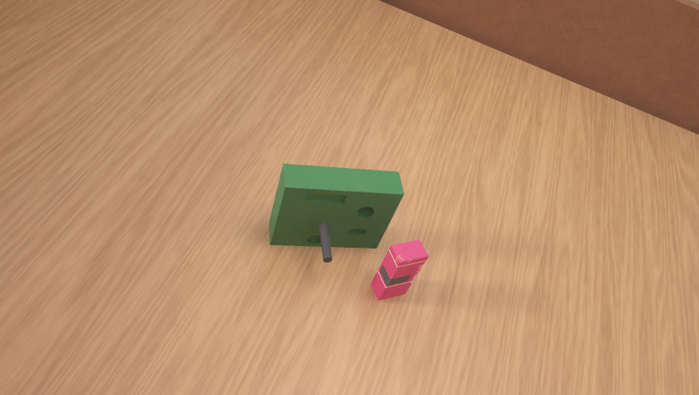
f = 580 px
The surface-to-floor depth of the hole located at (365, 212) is 0.9 cm.
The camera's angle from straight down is 42 deg.
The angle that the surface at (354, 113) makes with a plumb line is 90 deg.
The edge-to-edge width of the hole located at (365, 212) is 1.8 cm.
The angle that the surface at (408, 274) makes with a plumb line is 0 deg.
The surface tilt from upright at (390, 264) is 0 deg.
